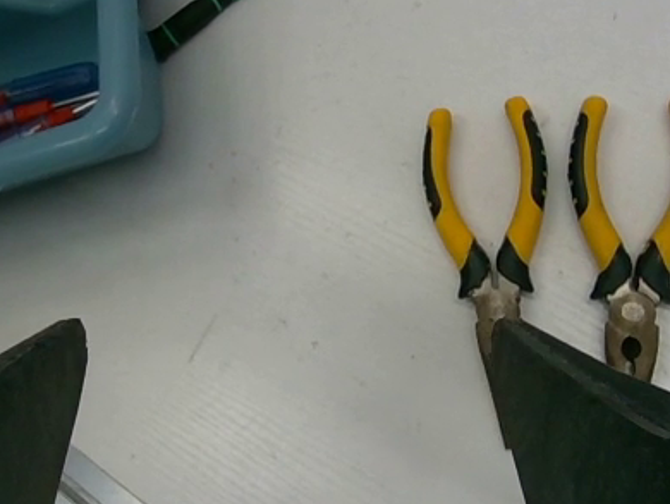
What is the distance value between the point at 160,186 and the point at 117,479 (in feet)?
0.540

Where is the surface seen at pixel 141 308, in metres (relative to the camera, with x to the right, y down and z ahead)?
(-0.109, 0.032, 0.376)

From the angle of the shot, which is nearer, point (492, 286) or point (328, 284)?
point (492, 286)

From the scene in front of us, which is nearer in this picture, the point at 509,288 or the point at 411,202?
the point at 509,288

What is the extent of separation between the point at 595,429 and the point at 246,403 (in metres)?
0.261

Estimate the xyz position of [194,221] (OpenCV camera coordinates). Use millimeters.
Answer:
(-80, -18, 382)

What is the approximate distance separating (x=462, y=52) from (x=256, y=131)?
4.79 inches

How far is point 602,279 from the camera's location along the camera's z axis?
0.302 metres

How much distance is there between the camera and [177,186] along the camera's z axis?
39.2 cm

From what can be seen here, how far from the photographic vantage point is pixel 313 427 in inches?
13.04

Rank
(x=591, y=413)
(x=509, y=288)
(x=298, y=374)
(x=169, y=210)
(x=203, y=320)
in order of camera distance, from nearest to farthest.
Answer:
1. (x=591, y=413)
2. (x=509, y=288)
3. (x=298, y=374)
4. (x=203, y=320)
5. (x=169, y=210)

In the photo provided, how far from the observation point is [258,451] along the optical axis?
1.101 ft

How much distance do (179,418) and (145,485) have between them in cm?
3.8

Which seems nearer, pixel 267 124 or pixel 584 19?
pixel 584 19

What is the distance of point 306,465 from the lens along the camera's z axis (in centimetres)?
32.7

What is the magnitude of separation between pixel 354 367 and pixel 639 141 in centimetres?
17.2

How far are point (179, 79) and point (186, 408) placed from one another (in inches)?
7.84

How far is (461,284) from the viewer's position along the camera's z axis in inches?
12.61

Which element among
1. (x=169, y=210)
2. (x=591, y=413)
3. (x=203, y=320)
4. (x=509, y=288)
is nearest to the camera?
(x=591, y=413)

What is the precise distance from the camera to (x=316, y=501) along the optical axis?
321mm

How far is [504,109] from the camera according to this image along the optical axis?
1.141 ft

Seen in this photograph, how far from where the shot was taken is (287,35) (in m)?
0.398

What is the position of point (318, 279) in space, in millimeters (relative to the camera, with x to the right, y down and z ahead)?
(-9, 14, 351)
